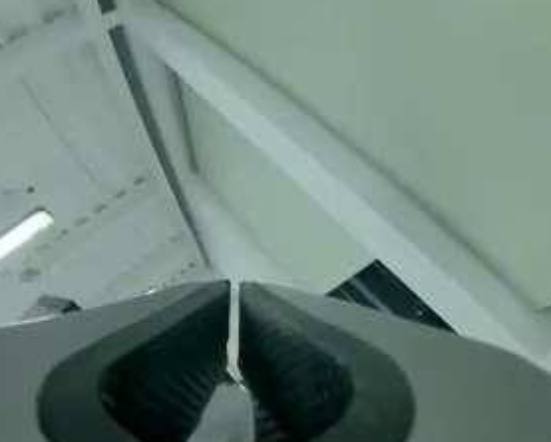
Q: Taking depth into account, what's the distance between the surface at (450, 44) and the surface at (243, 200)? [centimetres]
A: 179 cm
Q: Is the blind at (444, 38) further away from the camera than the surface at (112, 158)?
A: nope
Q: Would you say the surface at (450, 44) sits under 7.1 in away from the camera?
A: nope
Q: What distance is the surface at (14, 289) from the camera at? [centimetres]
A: 251 cm
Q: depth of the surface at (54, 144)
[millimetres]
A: 1732 mm
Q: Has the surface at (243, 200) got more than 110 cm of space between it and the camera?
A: yep
